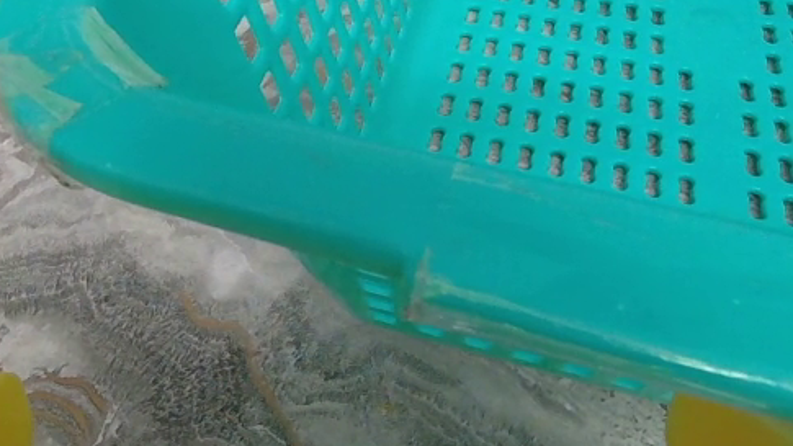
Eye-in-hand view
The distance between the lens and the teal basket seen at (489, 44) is 8.8 inches.
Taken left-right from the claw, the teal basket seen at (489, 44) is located 2.0 inches to the right.
